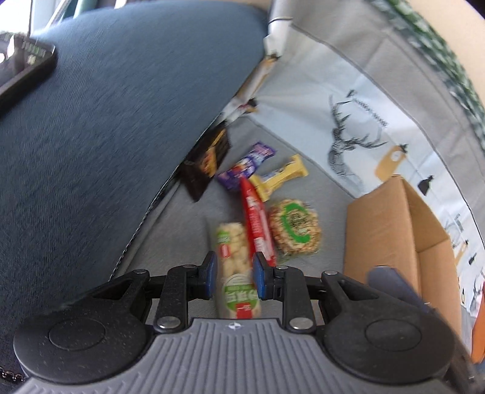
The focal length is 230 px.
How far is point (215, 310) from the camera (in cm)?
21.4
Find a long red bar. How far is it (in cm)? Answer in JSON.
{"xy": [257, 223], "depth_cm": 24.8}
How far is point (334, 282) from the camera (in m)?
0.08
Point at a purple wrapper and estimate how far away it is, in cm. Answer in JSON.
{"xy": [247, 167], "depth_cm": 30.9}
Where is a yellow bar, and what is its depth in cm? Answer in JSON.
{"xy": [280, 177], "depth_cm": 32.2}
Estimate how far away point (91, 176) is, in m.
0.09
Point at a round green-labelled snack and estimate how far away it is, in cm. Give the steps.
Location: (295, 226)
Opposite edges: (288, 199), (301, 254)
Span in pixels = √((301 - 288)² + (254 - 199)²) = 57 px
Real span ≈ 7.6 cm
Depth = focal length × real span / span in pixels = 230 × 7.6 / 57 = 30.7 cm
